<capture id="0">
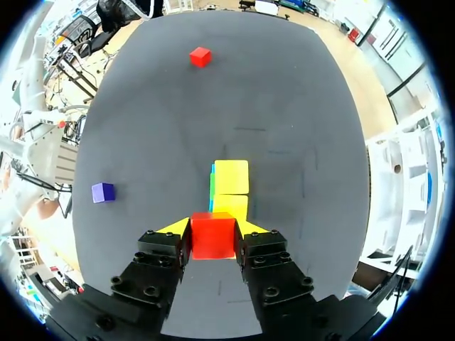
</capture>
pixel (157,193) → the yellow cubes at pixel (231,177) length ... 13.9 cm.
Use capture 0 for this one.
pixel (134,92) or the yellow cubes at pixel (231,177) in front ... The yellow cubes at pixel (231,177).
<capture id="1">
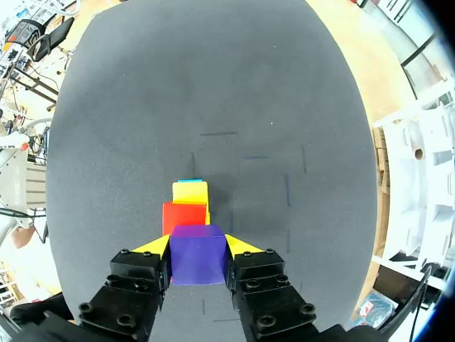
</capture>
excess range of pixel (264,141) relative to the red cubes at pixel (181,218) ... 12.7 cm.
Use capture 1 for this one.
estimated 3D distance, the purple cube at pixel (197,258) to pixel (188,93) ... 23.4 cm.
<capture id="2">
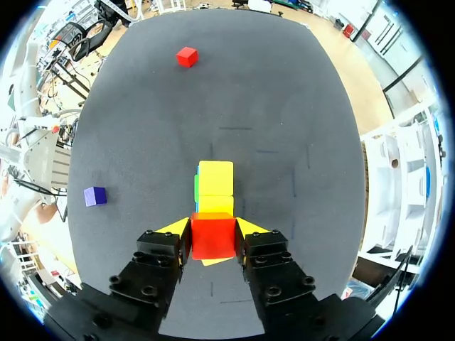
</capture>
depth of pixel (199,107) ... 23.5 cm.
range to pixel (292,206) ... 20.9 cm.
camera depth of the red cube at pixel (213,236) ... 10.2 cm.
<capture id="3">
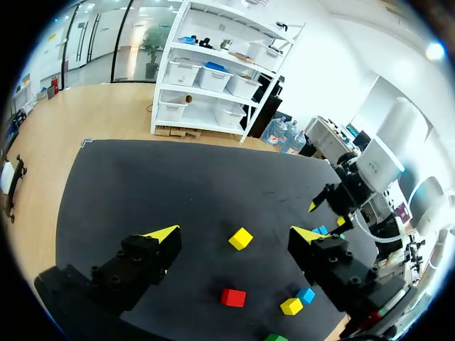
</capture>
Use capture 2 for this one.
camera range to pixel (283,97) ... 23.9 cm.
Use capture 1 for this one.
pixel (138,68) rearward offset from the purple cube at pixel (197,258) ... 15.3 cm.
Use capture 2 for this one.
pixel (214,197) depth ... 12.6 cm.
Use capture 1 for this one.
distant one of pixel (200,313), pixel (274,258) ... Pixel (200,313).
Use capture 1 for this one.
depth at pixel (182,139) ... 23.9 cm.
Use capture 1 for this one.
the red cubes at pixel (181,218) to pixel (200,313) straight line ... 22.0 cm.
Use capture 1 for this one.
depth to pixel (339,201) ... 24.0 cm.
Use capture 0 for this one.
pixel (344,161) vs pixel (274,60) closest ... Pixel (344,161).
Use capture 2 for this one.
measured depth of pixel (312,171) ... 21.7 cm.
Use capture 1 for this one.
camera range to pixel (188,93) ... 24.6 cm.
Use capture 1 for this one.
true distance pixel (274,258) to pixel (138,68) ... 34.0 cm.
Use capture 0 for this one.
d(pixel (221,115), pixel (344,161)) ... 25.5 cm.
